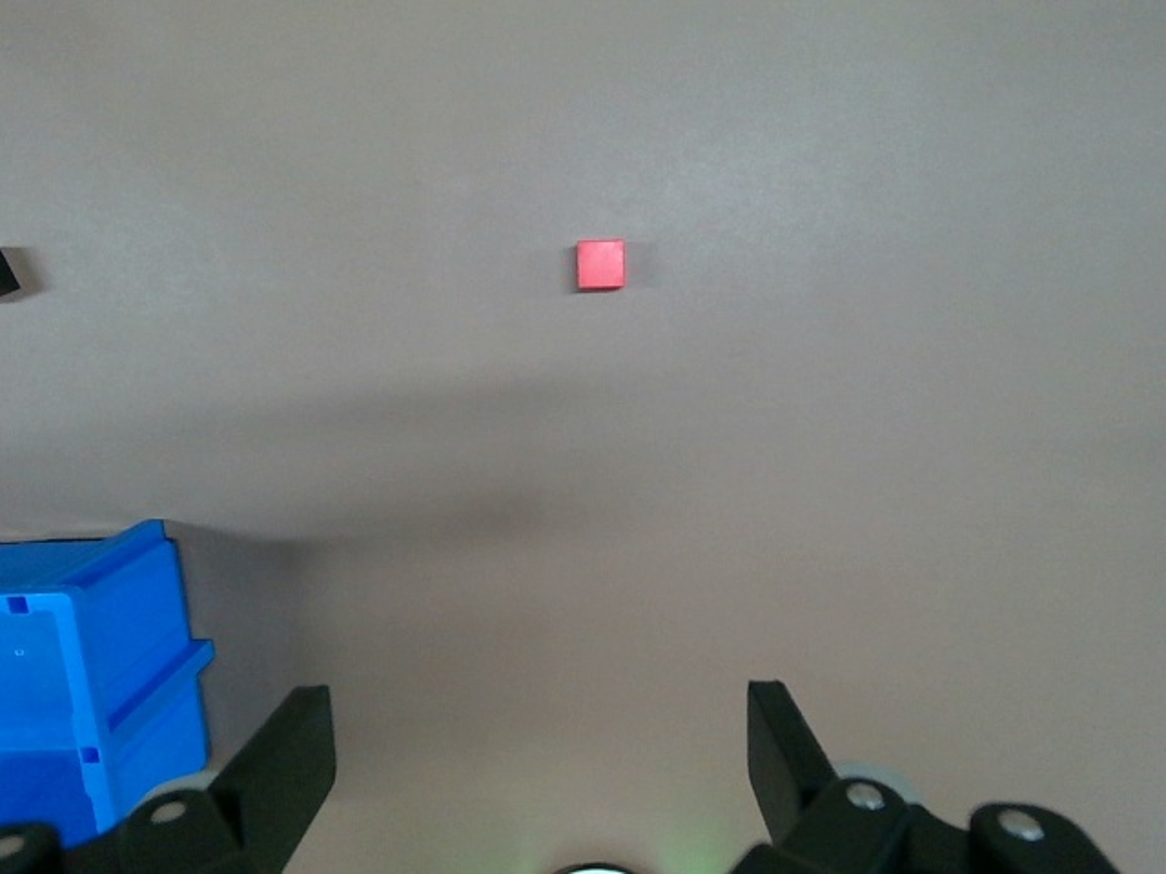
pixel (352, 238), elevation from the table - 0.0 inches
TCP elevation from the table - 16.8 inches
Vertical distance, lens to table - 22.5 inches
